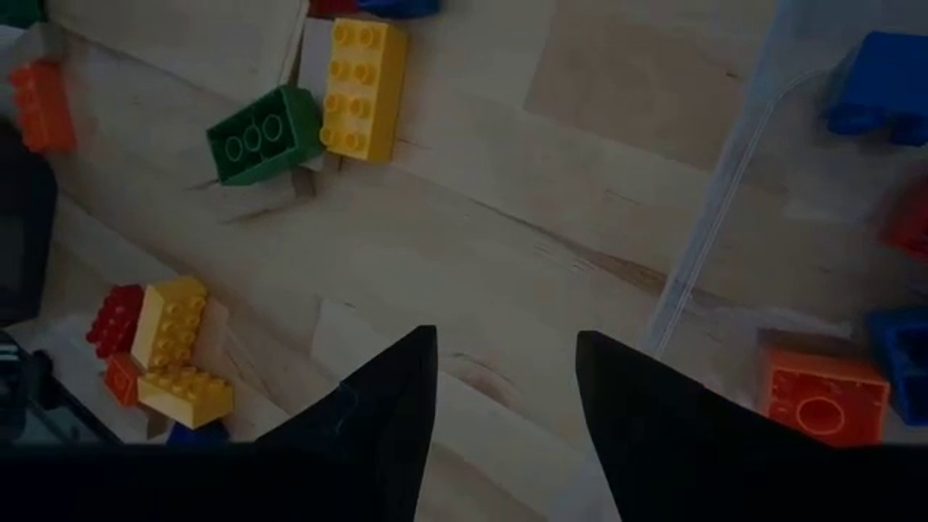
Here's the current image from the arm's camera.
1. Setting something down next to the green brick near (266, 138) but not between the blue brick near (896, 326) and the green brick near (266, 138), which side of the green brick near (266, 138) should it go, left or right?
left
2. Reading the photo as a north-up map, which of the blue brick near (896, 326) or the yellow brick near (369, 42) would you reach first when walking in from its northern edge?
the yellow brick
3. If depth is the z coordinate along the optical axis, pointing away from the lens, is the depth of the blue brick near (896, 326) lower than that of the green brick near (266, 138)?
yes
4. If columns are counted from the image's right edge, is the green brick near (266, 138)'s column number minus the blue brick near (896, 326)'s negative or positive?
positive
